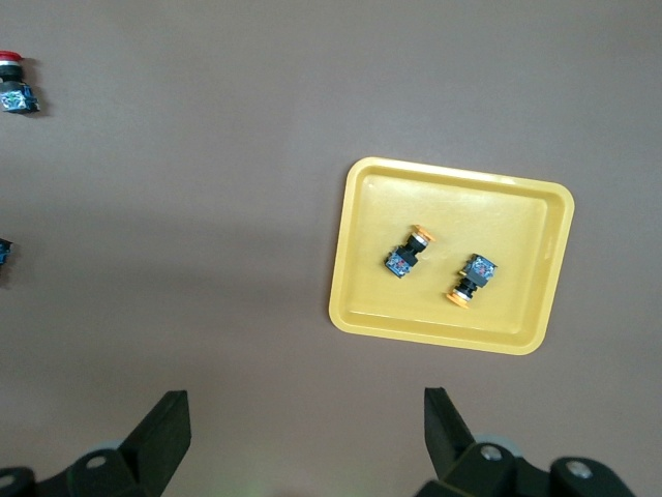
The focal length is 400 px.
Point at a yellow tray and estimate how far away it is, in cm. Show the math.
Position in the image: (509, 220)
Edge pixels: (339, 241), (559, 272)
Size in the image = sqrt((559 - 339)^2 + (272 - 241)^2) = 222 px
Physical size ≈ 33.4 cm
Depth = focal length * physical size / size in the image = 400 * 33.4 / 222 = 60.2 cm
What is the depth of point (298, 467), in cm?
67.9
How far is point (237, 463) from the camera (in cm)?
67.9
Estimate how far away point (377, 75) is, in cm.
57.6
